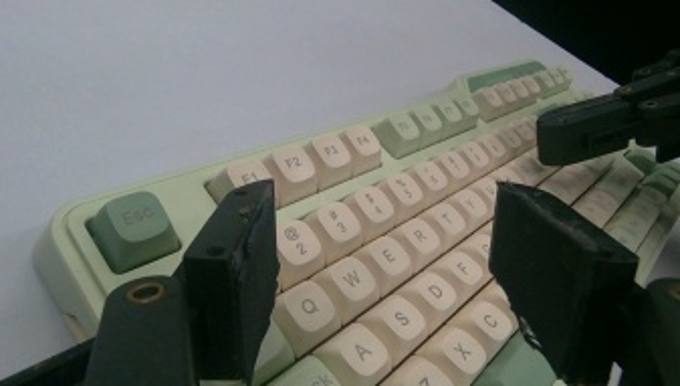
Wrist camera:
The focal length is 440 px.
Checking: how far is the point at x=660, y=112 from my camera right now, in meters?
roughly 0.194 m
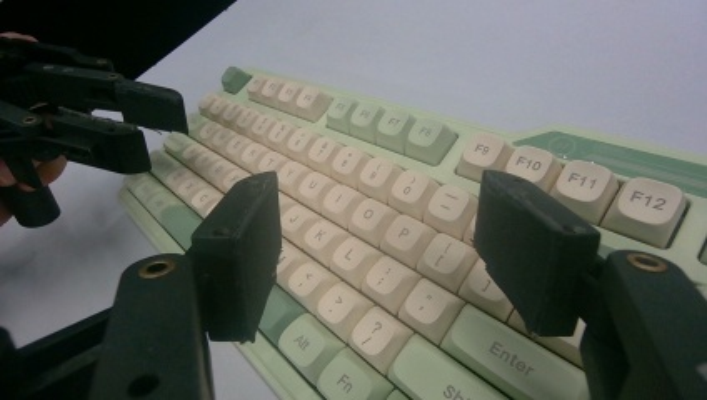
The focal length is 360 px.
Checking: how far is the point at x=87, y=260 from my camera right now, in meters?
roughly 0.259 m
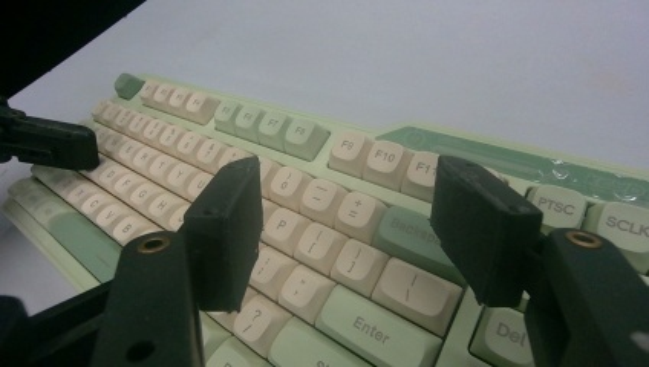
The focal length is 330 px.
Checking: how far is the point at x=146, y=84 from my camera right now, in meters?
roughly 0.242 m
